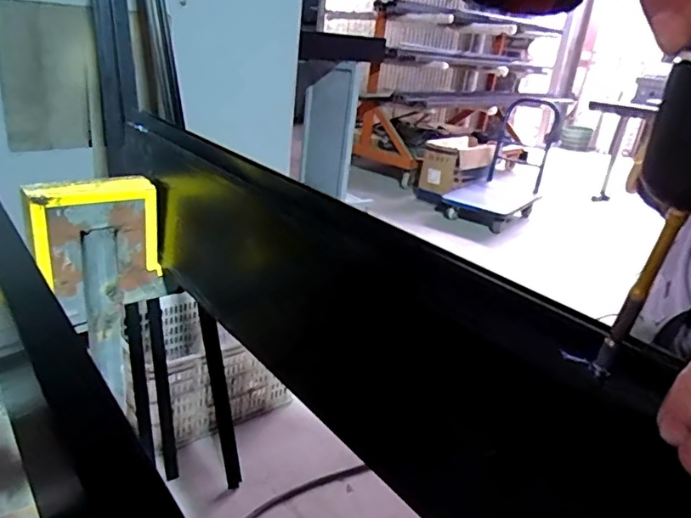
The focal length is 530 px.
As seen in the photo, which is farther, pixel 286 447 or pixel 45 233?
pixel 286 447

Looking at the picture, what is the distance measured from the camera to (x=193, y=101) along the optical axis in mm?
1627

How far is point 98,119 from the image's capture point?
129.0cm

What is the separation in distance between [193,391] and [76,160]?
2.373ft

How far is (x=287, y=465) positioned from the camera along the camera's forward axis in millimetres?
1424

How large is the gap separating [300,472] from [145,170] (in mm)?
1068

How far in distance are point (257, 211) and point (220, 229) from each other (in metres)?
0.053

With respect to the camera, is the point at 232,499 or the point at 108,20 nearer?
the point at 108,20

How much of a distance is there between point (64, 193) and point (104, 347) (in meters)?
0.214

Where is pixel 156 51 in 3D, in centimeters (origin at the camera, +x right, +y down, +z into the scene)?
(-48.8, -53.7, 133.9)

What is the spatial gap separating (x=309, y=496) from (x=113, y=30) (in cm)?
122.1

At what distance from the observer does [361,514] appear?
1.317 m

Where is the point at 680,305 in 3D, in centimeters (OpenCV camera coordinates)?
(22.8, 3.2, 37.8)

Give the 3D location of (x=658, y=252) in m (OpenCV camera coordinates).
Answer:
(0.117, -0.002, 0.207)

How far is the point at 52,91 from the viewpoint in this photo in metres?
1.205

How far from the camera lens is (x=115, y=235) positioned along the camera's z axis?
1.794 ft

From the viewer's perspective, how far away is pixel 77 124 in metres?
1.372

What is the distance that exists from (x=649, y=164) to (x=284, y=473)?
4.495 ft

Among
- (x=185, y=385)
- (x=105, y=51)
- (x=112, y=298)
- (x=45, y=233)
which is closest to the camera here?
(x=45, y=233)

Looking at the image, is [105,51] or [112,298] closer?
[112,298]

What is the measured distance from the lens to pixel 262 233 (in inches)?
24.57

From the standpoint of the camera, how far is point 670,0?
16.2 centimetres

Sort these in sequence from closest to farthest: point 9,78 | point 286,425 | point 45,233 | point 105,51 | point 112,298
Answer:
point 45,233 < point 112,298 < point 9,78 < point 105,51 < point 286,425
